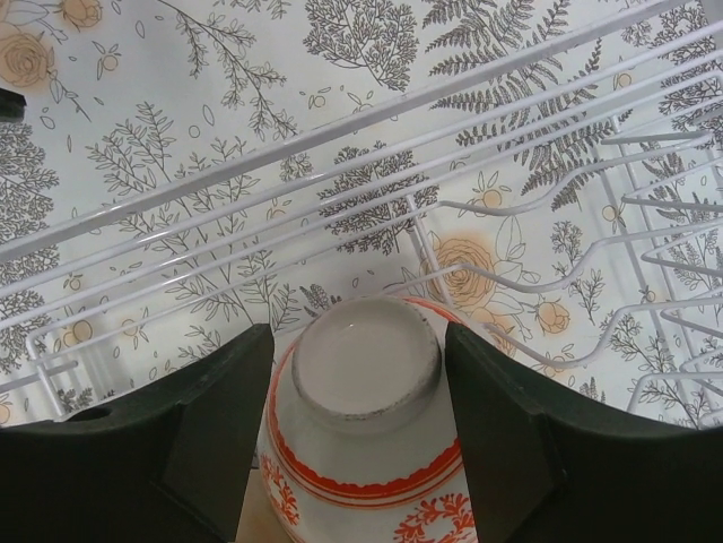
how much further back is pixel (437, 104) compared to pixel (604, 424)
Tell me briefly.
Just about 16.9 centimeters.
Nearer to camera: pixel (516, 476), or pixel (362, 61)? Tell me briefly.
Pixel (516, 476) is in front.
Depth of pixel (458, 29) from the viewer? Tell me briefly.
It's about 23.6 centimeters away.
How far away from the viewer does pixel (12, 376) sit? Tell me briefly.
22.7 centimeters from the camera.
